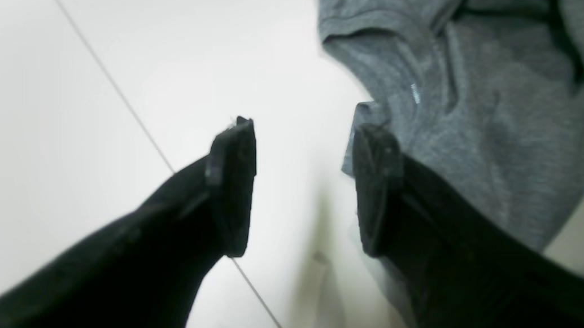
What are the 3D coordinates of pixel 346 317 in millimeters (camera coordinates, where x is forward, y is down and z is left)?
(209, 106, -38)

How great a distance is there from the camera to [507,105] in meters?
0.258

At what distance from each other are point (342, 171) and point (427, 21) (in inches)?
6.42

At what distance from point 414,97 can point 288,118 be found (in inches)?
4.27

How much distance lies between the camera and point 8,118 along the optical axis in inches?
9.37

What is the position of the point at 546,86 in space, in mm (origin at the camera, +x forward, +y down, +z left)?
(265, -70, -231)

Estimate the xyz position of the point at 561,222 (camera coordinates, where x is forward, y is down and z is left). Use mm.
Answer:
(229, 46, -214)

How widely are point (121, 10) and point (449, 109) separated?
0.954 feet

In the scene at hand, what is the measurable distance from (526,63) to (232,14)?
0.892 ft

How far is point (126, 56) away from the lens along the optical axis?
0.257m

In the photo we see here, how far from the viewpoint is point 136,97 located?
0.247 m

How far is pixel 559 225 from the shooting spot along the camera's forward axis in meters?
0.229

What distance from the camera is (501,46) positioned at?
0.277m

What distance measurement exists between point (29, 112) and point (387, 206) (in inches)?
11.06

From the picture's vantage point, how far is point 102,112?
24.3 cm

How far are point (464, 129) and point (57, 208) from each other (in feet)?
1.011

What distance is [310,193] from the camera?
0.231 metres

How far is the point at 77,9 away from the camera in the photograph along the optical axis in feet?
0.882
